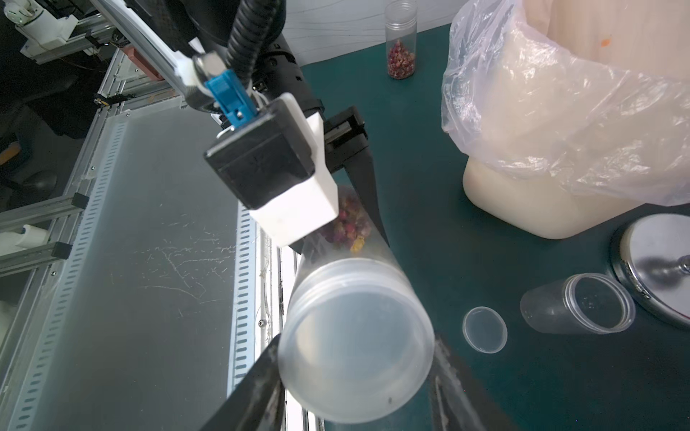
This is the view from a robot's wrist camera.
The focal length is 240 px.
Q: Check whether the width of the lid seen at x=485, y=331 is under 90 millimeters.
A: yes
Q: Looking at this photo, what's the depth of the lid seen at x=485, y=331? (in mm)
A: 340
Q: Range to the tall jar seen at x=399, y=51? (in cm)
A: 51.5
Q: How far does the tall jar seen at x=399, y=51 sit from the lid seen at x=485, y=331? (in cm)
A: 51.3
